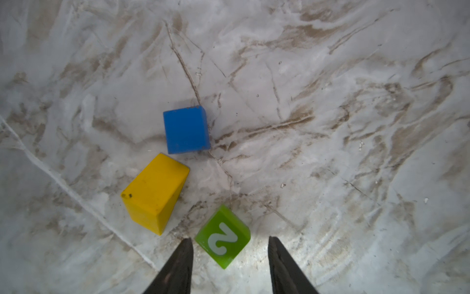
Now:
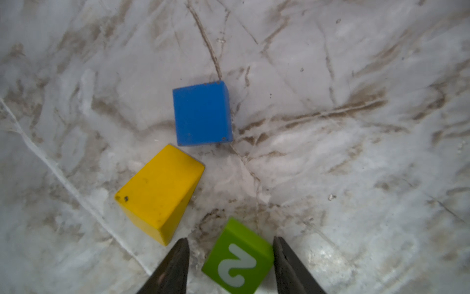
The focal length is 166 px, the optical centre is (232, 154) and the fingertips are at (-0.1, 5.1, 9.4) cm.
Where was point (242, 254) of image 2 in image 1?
[228, 231]
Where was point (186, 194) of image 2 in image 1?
[176, 190]
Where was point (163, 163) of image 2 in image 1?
[157, 168]
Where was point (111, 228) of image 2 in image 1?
[111, 225]
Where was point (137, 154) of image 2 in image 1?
[134, 162]
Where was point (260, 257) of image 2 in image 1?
[240, 234]
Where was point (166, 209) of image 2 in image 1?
[162, 201]
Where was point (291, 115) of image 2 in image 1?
[252, 128]
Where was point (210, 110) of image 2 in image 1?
[192, 126]
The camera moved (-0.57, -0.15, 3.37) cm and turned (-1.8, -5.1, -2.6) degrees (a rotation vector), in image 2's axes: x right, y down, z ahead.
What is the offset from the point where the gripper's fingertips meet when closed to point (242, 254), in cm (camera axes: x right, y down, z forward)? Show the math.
In image 1: (228, 231)
Lens distortion: small
Without the rotation = (228, 231) rotated by (1.8, 5.1, 2.6) degrees = (239, 225)
Disparity in y = 225 - 254 = -29 px
Pixels from centre = 225 - 154 = 71 px
Depth = (focal length · move down - pixels from centre · move ahead) / disparity = (166 · (-0.15) - 71 · 3.37) / (-29) = (-24.9 - 239.27) / (-29) = -264.17 / (-29) = 9.1 cm
Right of the camera ≈ 0.5 cm
Down from the camera ≈ 5.1 cm
From the fingertips = (right, down, depth) - fingertips = (0.5, 5.1, 9.1) - (-0.1, 5.1, 9.4) = (0.6, 0.0, -0.3) cm
Between the fingers? yes
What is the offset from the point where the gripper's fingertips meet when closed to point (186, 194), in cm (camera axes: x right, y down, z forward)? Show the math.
In image 1: (176, 190)
Lens distortion: small, but non-square pixels can throw off triangulation
Depth by eye ≈ 9.6 cm
Right of the camera = (x - centre x) · depth / focal length = (186 - 232) · 9.6 / 166 = -2.7 cm
Down from the camera = (y - centre y) · depth / focal length = (194 - 154) · 9.6 / 166 = 2.3 cm
From the fingertips = (right, down, depth) - fingertips = (-2.7, 2.3, 9.6) - (-0.1, 5.1, 9.4) = (-2.6, -2.8, 0.2) cm
Between the fingers? no
